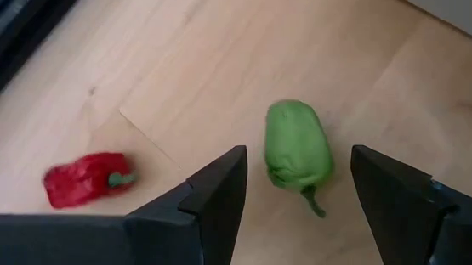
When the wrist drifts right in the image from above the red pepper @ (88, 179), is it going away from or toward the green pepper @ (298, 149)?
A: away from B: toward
B
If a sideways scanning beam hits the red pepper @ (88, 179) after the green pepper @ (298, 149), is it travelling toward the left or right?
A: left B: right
A
